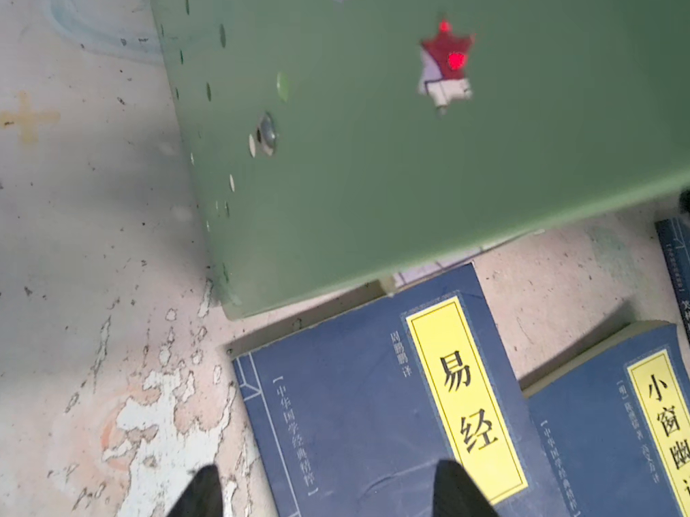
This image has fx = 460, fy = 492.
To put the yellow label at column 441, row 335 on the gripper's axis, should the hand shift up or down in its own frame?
Down
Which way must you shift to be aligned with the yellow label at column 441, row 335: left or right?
Right
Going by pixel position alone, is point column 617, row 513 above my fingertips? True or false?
False
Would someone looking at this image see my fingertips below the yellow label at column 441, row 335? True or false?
True
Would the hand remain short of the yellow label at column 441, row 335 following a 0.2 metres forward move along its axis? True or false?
False
